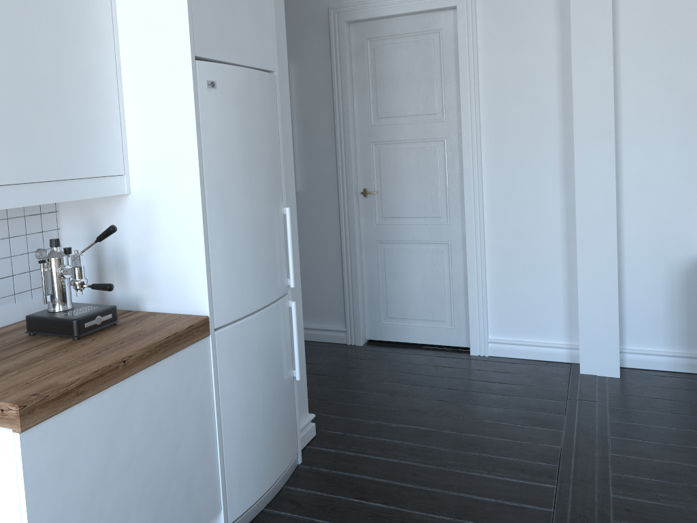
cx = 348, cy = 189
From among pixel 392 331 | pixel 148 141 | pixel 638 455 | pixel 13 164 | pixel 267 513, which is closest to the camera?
pixel 13 164

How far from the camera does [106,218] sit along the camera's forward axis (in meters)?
2.33

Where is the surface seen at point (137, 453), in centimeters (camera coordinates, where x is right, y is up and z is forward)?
(-65, -81, 184)

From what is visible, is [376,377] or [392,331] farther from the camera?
[392,331]

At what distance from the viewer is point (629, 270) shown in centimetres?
370

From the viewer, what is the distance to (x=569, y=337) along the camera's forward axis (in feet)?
12.7

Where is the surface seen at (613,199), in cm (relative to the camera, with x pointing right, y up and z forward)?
(156, -5, 352)

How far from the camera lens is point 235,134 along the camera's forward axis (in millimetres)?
2325

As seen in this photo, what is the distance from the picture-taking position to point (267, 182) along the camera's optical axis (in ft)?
8.35

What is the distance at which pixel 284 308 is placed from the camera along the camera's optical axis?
2.68 m

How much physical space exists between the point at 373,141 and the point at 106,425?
2.93 m

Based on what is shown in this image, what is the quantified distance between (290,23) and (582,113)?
2.16 m

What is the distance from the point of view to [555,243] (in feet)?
12.6

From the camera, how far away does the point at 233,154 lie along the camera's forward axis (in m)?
2.31

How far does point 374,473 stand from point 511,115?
233 cm

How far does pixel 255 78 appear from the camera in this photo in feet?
8.09

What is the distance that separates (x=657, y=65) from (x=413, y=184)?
169 cm

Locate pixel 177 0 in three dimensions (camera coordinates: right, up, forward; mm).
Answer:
(-601, 669, 2114)

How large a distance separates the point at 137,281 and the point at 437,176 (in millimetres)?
2396

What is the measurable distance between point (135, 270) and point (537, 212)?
259 cm

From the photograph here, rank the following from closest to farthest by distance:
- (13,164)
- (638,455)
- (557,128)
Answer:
(13,164), (638,455), (557,128)

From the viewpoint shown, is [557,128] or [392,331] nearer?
[557,128]

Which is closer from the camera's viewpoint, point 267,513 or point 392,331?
point 267,513
